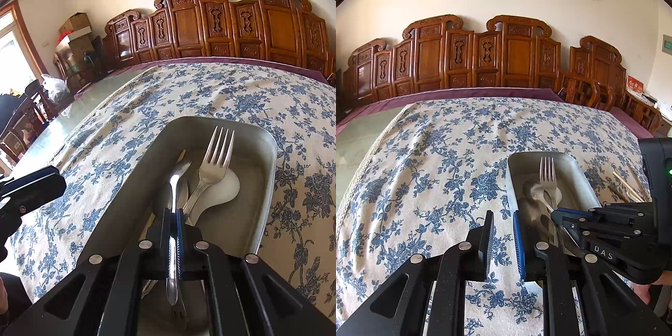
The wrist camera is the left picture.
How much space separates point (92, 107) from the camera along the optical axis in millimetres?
480

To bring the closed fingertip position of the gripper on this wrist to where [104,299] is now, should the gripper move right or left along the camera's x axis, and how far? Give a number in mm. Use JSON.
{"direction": "left", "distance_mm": 35}

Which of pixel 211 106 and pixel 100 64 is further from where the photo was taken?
pixel 100 64

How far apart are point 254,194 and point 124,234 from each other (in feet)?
0.47

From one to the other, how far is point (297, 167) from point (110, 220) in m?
0.23

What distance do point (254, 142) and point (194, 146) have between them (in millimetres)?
81

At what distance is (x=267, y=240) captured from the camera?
12.0 cm

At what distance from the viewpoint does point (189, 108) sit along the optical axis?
0.29 metres

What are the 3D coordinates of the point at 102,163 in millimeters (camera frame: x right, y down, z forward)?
(-113, -8, 260)

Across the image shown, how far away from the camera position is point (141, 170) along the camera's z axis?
0.16 metres

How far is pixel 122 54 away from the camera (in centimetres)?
133.8

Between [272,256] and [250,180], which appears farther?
[250,180]

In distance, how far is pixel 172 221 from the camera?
0.11 meters

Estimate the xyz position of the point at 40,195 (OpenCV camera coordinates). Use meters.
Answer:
(-0.090, 0.018, 0.084)

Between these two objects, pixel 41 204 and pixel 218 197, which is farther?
pixel 218 197

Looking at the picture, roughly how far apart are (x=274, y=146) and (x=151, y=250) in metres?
0.14

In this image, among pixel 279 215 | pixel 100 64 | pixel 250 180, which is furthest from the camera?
pixel 100 64

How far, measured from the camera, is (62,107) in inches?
52.76

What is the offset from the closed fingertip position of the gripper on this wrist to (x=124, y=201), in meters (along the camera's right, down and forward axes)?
(-0.046, -0.011, 0.016)

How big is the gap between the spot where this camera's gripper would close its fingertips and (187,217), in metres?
0.02

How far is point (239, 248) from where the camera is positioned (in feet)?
0.41

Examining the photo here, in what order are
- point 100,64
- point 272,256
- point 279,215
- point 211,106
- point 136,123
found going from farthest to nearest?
point 100,64 → point 136,123 → point 211,106 → point 279,215 → point 272,256

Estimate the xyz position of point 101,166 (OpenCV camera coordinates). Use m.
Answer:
(-0.113, -0.003, 0.254)

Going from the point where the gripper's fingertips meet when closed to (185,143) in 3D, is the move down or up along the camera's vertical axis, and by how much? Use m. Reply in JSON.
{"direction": "up", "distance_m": 0.074}

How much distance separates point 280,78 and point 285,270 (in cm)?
45.6

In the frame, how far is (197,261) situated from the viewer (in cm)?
6.9

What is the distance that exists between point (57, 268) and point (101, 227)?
14.1cm
